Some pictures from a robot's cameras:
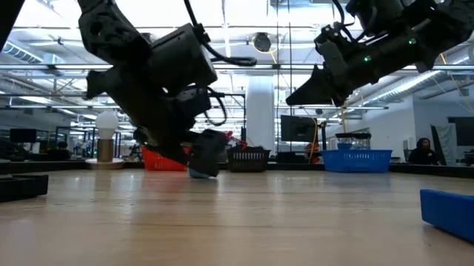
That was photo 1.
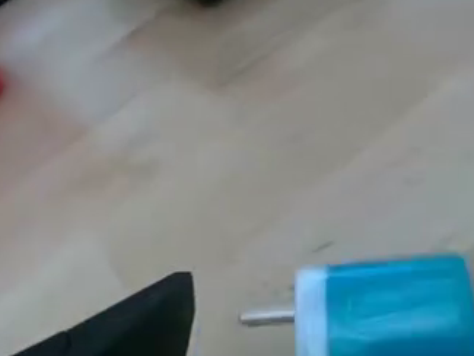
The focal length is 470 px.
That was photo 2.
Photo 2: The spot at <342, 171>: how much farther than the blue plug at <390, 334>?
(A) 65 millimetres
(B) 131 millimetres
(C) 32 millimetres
A
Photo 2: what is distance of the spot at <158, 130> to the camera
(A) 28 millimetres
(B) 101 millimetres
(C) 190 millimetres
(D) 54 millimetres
C
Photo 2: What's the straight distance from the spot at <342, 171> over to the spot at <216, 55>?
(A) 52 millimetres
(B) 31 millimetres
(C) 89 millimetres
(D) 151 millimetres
C
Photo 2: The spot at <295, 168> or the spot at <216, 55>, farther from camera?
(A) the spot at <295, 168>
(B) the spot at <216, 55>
B
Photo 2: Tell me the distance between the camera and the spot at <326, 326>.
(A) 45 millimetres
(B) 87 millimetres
B
